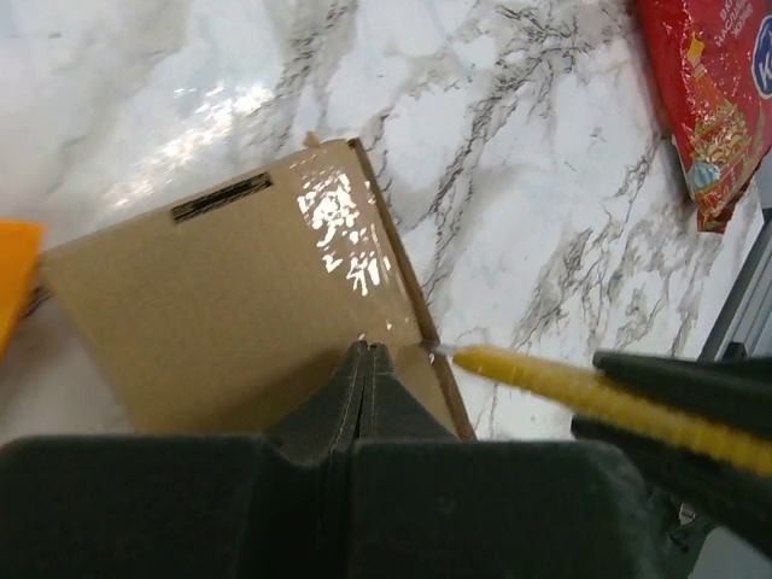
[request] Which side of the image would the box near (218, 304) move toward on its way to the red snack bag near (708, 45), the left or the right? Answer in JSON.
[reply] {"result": "right"}
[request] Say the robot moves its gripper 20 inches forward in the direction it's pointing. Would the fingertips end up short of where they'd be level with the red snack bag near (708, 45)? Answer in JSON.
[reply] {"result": false}
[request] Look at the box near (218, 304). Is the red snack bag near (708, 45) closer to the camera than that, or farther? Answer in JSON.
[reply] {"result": "farther"}
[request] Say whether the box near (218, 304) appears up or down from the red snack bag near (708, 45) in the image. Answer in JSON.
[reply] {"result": "down"}
